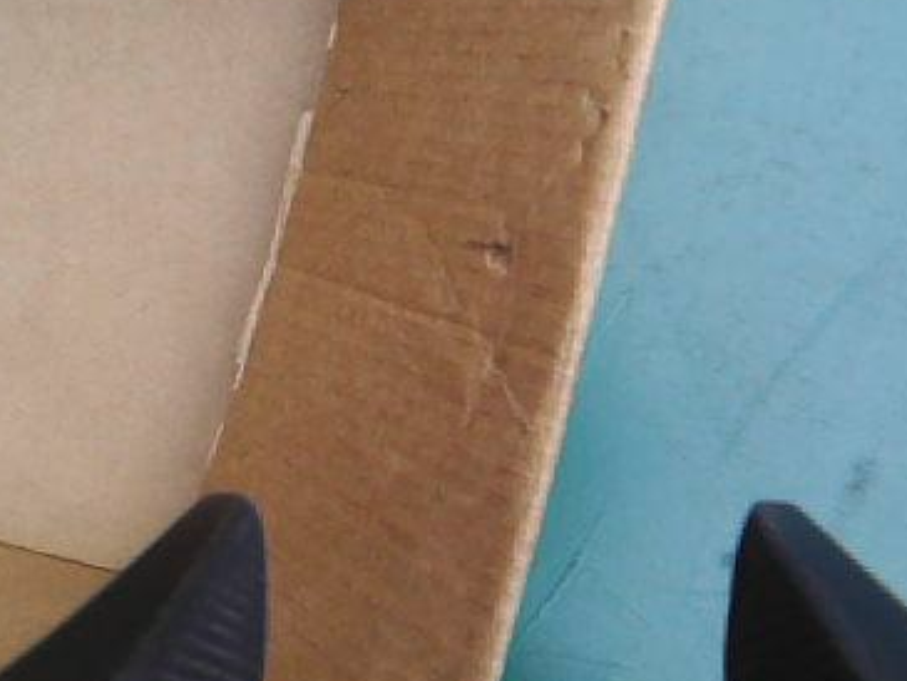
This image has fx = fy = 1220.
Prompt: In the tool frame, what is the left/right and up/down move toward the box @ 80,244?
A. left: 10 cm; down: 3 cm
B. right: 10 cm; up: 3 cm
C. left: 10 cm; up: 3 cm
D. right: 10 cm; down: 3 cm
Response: A. left: 10 cm; down: 3 cm

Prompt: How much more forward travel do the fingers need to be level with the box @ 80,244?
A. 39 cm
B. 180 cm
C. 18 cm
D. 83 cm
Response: C. 18 cm

